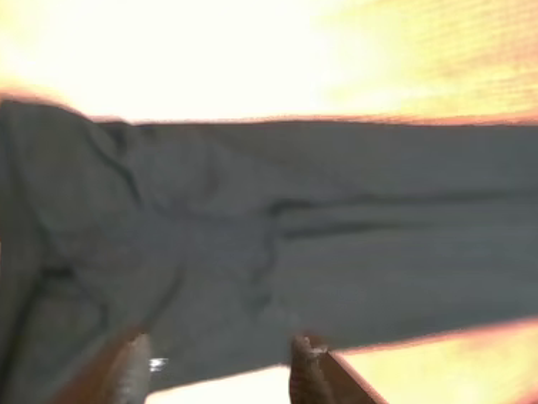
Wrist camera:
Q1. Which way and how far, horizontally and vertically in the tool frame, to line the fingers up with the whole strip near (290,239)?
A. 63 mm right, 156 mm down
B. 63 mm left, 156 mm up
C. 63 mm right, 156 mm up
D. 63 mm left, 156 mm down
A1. A

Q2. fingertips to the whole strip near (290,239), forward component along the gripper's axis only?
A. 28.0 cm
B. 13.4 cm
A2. A

